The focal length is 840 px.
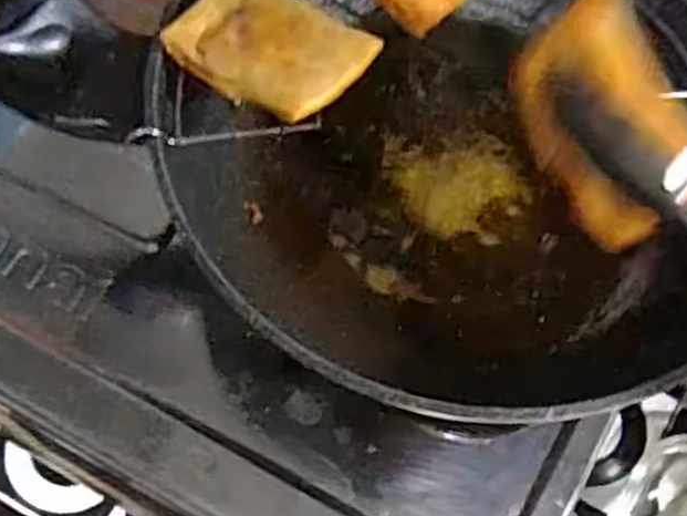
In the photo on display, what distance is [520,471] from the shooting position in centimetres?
44.1

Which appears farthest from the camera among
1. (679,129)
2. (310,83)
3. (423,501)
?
(423,501)

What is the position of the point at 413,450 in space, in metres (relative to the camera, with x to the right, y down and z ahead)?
(0.038, 0.105, 0.448)

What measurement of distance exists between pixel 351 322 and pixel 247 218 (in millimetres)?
77

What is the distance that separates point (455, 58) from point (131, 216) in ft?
0.668

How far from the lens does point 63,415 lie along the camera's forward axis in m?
0.443

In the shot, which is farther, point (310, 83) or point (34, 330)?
point (34, 330)

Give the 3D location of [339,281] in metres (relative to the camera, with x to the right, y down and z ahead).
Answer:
(-0.003, 0.014, 0.448)

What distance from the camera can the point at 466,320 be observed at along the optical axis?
0.448m

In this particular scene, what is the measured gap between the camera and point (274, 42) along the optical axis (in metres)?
0.384

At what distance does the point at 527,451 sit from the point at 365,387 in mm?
145

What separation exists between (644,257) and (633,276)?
0.043 ft

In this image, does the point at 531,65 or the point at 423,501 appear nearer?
the point at 531,65

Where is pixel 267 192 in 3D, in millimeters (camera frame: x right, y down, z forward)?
(-42, -34, 456)

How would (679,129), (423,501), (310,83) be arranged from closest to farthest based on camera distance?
(679,129) < (310,83) < (423,501)

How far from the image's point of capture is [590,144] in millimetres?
356

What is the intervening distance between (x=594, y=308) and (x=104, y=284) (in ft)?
0.877

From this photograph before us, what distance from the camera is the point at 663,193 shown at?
0.340m

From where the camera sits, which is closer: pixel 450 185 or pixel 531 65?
pixel 531 65

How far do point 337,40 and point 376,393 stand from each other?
15.7 cm

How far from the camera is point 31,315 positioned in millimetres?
458

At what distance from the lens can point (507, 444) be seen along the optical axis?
0.447 meters

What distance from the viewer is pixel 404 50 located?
19.51 inches
